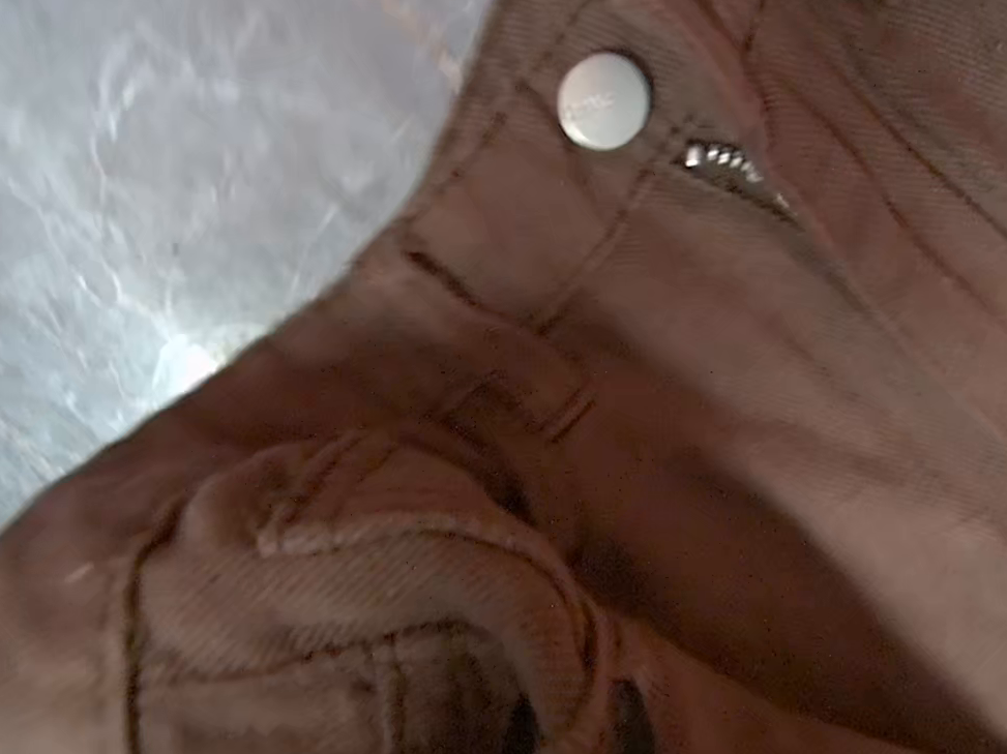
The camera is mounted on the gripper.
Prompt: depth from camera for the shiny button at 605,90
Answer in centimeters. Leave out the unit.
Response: 13.3

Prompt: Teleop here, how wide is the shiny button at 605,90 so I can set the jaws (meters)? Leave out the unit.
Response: 0.018

